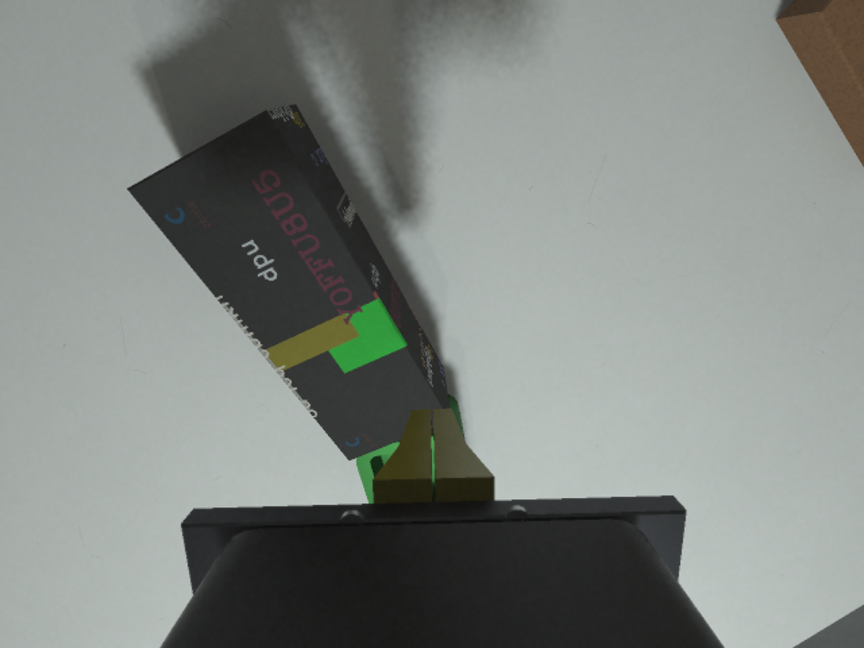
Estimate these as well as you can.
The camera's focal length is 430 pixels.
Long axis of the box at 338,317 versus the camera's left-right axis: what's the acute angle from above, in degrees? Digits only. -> 65
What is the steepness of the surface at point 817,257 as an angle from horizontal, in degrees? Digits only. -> 0
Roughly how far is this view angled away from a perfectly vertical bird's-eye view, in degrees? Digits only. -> 29
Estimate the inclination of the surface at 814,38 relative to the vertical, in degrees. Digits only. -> 0
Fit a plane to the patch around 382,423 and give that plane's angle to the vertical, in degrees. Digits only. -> 90
